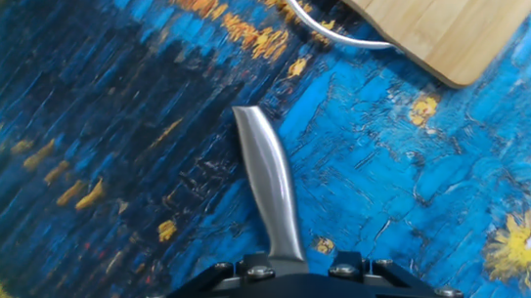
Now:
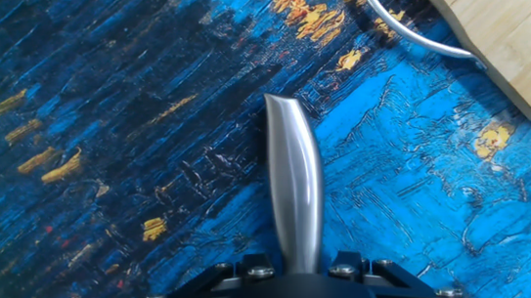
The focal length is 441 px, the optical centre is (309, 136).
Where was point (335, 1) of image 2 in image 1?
[278, 23]
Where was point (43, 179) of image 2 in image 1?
[77, 206]
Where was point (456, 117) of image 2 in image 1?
[390, 97]
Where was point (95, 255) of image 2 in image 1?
[125, 259]
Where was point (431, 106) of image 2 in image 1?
[369, 92]
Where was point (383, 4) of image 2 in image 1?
[316, 18]
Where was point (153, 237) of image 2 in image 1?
[167, 237]
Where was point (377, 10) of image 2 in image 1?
[309, 24]
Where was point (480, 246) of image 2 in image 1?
[430, 197]
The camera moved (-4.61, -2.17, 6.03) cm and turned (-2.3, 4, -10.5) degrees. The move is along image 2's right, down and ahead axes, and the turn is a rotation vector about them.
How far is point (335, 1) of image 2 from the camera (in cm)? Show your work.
Match in image 1: (278, 23)
Lens distortion: small
Corrected for the turn = (278, 23) rotated by (2.3, -4, 10.5) degrees = (270, -3)
Disparity in x = 270 - 335 = -65 px
Pixels from centre = 270 - 309 = -39 px
Depth = (focal length * move right - pixels from centre * move ahead) / disparity = (441 * (-4.61) - (-39) * 6.03) / (-65) = (-2033.01 - (-235.17)) / (-65) = -1797.84 / (-65) = 27.7 cm
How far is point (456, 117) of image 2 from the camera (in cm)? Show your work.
Match in image 1: (390, 97)
Lens distortion: small
Corrected for the turn = (390, 97) rotated by (2.3, -4, 10.5) degrees = (366, 92)
Disparity in x = 366 - 456 = -90 px
Pixels from centre = 366 - 309 = 57 px
Depth = (focal length * move right - pixels from centre * move ahead) / disparity = (441 * (-4.61) - 57 * 6.03) / (-90) = (-2033.01 - 343.71) / (-90) = -2376.72 / (-90) = 26.4 cm
